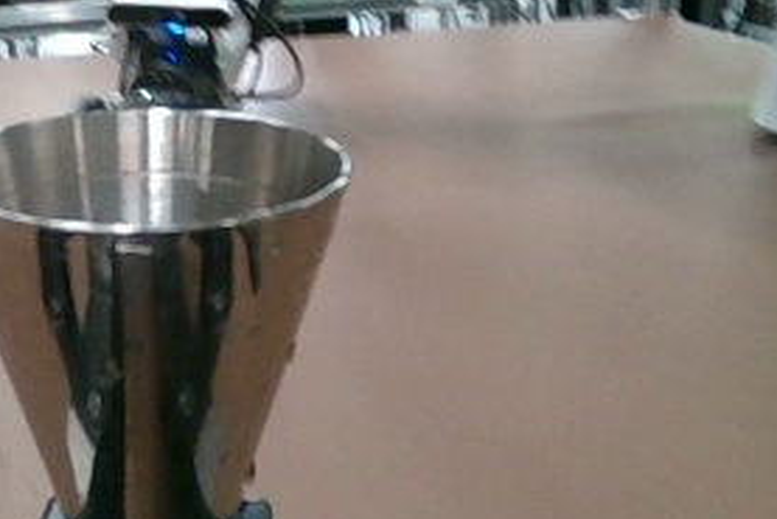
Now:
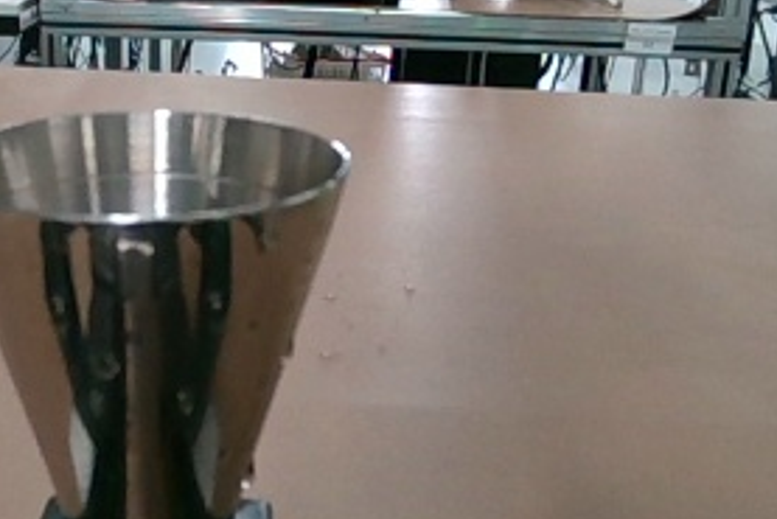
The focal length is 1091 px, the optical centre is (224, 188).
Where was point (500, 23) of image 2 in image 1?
out of view
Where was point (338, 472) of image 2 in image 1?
hidden
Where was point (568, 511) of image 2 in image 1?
[394, 262]
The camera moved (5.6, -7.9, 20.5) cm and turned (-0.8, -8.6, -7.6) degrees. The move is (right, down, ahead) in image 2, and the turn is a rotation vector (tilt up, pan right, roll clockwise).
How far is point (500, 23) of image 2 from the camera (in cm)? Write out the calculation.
Same point in image 1: out of view, so can't triangulate
Depth ≈ 182.5 cm
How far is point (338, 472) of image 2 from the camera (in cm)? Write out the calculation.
Same point in image 1: hidden, so can't triangulate
Depth ≈ 48.1 cm
